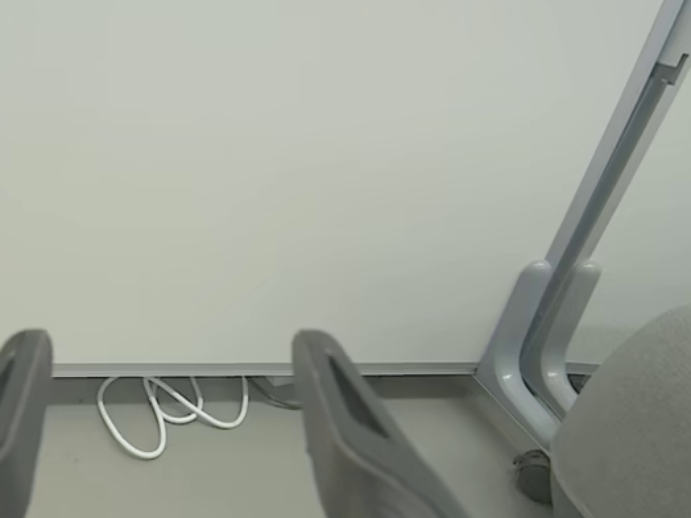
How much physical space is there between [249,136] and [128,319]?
247 mm

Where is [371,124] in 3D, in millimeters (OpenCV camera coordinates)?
(23, -139, 702)

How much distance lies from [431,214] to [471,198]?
0.05 meters

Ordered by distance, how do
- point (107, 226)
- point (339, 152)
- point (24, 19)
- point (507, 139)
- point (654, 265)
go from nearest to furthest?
1. point (24, 19)
2. point (107, 226)
3. point (339, 152)
4. point (507, 139)
5. point (654, 265)

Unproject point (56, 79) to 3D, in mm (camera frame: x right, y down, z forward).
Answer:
(-259, -166, 554)

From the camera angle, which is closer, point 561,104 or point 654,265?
point 561,104

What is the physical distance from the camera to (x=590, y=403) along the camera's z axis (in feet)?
2.28

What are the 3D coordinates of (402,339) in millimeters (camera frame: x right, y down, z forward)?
(71, 105, 875)

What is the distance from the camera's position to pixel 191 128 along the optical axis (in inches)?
24.70

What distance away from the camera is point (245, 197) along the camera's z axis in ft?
2.25

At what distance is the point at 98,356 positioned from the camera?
2.335 feet

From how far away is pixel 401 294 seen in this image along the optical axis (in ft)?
2.73

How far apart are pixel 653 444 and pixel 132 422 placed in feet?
1.77

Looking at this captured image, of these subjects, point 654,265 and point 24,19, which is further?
point 654,265

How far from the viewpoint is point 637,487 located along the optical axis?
618 millimetres

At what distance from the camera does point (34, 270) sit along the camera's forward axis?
2.066 feet

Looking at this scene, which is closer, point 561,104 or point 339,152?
point 339,152

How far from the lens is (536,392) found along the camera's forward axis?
0.97 meters

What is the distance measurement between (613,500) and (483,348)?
321 millimetres

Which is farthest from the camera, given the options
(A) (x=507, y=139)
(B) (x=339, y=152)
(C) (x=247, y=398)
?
(C) (x=247, y=398)

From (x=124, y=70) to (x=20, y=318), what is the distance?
0.958 feet

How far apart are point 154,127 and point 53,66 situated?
10.9 cm

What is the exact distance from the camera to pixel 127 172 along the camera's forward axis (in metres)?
0.62
